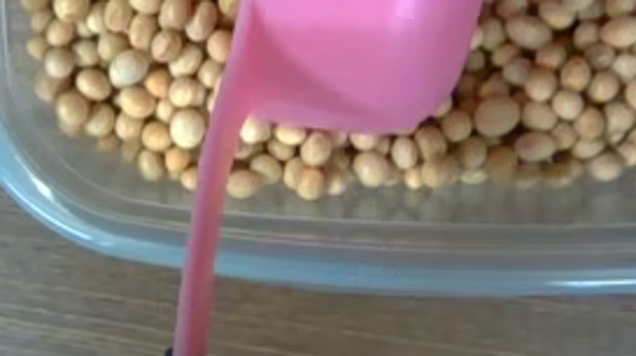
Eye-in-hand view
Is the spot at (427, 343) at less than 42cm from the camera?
yep
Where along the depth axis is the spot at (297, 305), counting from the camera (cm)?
22.1
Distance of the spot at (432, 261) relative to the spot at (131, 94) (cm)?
6.6
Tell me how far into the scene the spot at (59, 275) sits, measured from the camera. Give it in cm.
22.2
